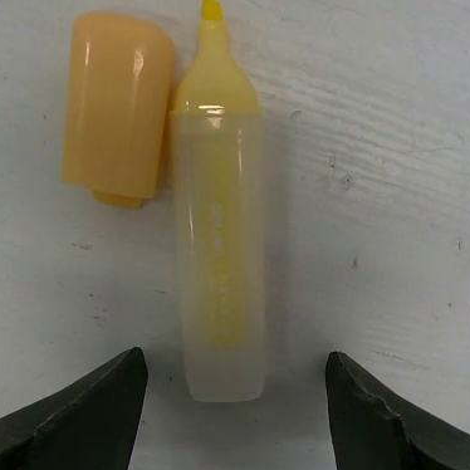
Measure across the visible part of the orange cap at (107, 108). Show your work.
Real span ≈ 2.3 cm
Opposite edges: (69, 104), (166, 115)
Span in the image = √((166 - 69)² + (115 - 104)²) = 98 px
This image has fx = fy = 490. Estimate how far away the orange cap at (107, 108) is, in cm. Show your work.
Distance = focal length · real span / span in the image = 490 · 2.3 / 98 = 11.5 cm
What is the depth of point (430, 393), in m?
0.15
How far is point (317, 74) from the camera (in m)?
0.13
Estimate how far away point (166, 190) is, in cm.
13.5
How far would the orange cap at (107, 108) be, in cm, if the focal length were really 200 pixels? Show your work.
Distance = focal length · real span / span in the image = 200 · 2.3 / 98 = 4.7 cm
